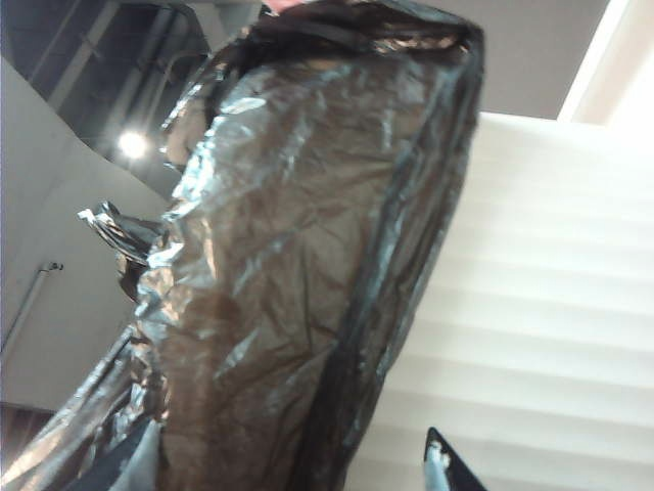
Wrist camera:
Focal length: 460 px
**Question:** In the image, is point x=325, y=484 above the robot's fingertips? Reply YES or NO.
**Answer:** NO

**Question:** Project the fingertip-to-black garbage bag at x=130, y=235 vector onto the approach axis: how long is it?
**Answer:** 11.2 centimeters

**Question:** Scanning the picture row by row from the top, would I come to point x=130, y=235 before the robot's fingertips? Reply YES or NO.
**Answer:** YES

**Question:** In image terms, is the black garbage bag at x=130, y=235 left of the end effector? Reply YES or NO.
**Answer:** YES

